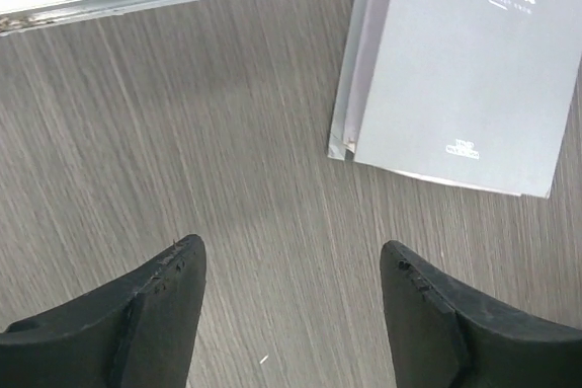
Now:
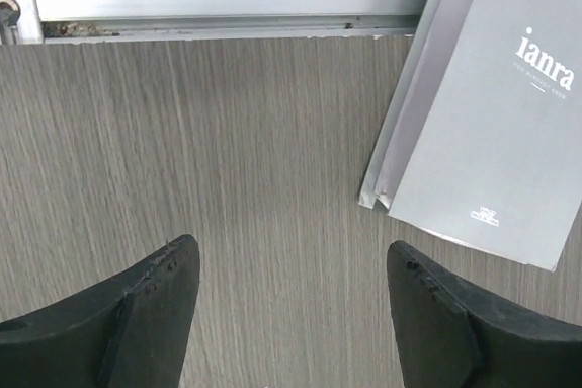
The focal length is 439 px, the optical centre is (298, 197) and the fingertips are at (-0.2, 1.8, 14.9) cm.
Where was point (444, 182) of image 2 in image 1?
[411, 120]
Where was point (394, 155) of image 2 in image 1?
[356, 101]
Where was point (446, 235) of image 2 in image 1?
[427, 175]
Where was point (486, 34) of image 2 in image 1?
out of view
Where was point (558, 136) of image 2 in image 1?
[529, 53]
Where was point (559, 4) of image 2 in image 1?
out of view
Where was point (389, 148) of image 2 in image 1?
[351, 95]
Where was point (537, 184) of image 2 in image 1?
[515, 108]
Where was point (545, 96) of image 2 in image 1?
[507, 14]
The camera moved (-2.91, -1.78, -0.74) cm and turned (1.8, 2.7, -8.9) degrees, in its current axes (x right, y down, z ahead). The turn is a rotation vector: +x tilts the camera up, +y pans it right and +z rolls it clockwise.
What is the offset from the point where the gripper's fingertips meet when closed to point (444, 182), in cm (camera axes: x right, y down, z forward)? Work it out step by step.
Same point in image 1: (411, 120)
Lens distortion: small
Corrected for the turn = (411, 120) rotated by (-1.8, -2.7, 8.9) degrees = (398, 151)
Disparity in x = 398 − 444 = -46 px
Pixels from centre = 398 − 298 = 100 px
Depth = (focal length × move right − pixels from centre × move ahead) ÷ disparity = (439 × (-2.91) − 100 × (-0.74)) ÷ (-46) = (-1277.49 − (-74)) ÷ (-46) = -1203.49 ÷ (-46) = 26.2 cm
Right of the camera = (x − centre x) × depth ÷ focal length = (444 − 298) × 26.2 ÷ 439 = 8.7 cm
Down from the camera = (y − centre y) × depth ÷ focal length = (182 − 197) × 26.2 ÷ 439 = -0.9 cm
From the fingertips = (right, down, depth) − fingertips = (8.7, -0.9, 26.2) − (-0.2, 1.8, 14.9) = (8.9, -2.7, 11.3) cm
Would closing now pinch that exact spot? no
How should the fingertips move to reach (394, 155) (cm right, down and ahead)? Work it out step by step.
Same point in image 1: (356, 101)
Lens distortion: small
Corrected for the turn = (356, 101) rotated by (-1.8, -2.7, 8.9) degrees = (348, 124)
Disparity in x = 348 − 394 = -46 px
Pixels from centre = 348 − 298 = 50 px
Depth = (focal length × move right − pixels from centre × move ahead) ÷ disparity = (439 × (-2.91) − 50 × (-0.74)) ÷ (-46) = (-1277.49 − (-37)) ÷ (-46) = -1240.49 ÷ (-46) = 27.0 cm
Right of the camera = (x − centre x) × depth ÷ focal length = (394 − 298) × 27.0 ÷ 439 = 5.9 cm
Down from the camera = (y − centre y) × depth ÷ focal length = (155 − 197) × 27.0 ÷ 439 = -2.6 cm
From the fingertips = (right, down, depth) − fingertips = (5.9, -2.6, 27.0) − (-0.2, 1.8, 14.9) = (6.1, -4.4, 12.1) cm
Would closing now pinch that exact spot? no
